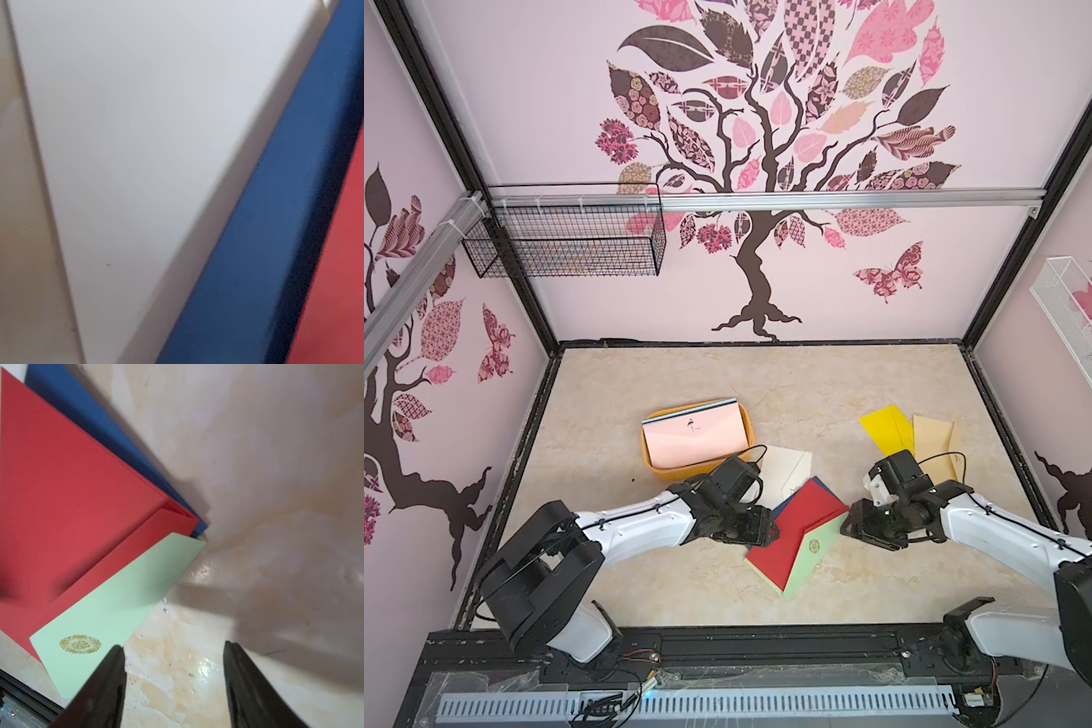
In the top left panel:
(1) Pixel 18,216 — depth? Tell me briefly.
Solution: Relative to the camera, pixel 18,216 sits at a depth of 106 millimeters.
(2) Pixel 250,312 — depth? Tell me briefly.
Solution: Relative to the camera, pixel 250,312 sits at a depth of 113 millimeters.
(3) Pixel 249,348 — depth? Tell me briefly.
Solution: Relative to the camera, pixel 249,348 sits at a depth of 112 millimeters.
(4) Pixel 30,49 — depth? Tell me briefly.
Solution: Relative to the camera, pixel 30,49 sits at a depth of 104 millimeters.
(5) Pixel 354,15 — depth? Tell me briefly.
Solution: Relative to the camera, pixel 354,15 sits at a depth of 114 millimeters.
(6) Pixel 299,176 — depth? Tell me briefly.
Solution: Relative to the camera, pixel 299,176 sits at a depth of 113 millimeters.
